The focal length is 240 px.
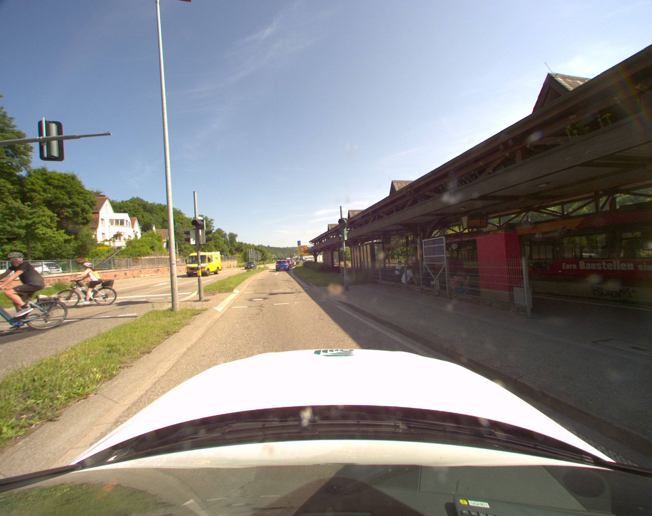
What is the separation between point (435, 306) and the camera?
6.82m

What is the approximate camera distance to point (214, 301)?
372 inches

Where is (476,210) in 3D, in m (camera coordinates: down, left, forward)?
(-1.72, -5.53, 9.22)

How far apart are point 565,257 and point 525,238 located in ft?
7.77

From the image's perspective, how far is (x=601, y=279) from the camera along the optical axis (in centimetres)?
1061

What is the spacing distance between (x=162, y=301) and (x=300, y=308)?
677 centimetres

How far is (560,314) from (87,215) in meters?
46.0

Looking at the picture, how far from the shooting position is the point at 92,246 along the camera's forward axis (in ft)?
102

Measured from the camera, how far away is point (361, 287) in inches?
475

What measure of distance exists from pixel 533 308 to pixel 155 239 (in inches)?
2310

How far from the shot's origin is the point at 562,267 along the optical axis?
12.9 meters

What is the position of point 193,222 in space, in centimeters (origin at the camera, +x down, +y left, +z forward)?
(-138, 560, 996)

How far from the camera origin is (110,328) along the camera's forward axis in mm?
5962

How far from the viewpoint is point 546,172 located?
4.75 metres

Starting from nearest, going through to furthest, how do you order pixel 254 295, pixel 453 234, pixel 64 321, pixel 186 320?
1. pixel 186 320
2. pixel 64 321
3. pixel 254 295
4. pixel 453 234

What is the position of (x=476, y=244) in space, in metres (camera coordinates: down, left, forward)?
(-0.37, -4.32, 7.22)

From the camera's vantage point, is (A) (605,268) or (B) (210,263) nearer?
(A) (605,268)

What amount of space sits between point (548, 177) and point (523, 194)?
1.82m

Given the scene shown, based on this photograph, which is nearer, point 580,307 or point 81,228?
point 580,307

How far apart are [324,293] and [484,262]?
5971mm

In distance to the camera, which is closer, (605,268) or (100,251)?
(605,268)

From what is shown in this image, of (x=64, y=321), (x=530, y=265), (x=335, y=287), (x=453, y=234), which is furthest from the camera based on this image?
(x=453, y=234)

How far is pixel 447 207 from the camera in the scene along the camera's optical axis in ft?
26.8
